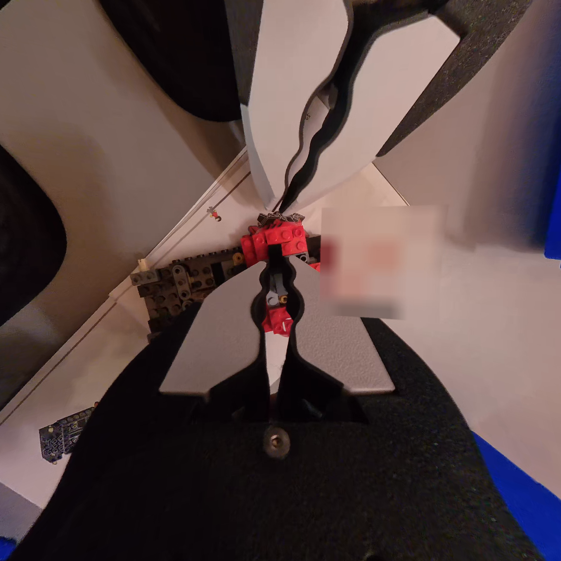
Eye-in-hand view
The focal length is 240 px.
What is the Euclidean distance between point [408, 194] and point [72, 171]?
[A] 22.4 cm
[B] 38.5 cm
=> [A]
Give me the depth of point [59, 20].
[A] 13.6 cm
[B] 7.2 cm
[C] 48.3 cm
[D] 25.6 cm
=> [A]
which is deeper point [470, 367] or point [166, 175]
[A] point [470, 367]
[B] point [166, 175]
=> [A]
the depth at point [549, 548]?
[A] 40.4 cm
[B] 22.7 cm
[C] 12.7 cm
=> [C]
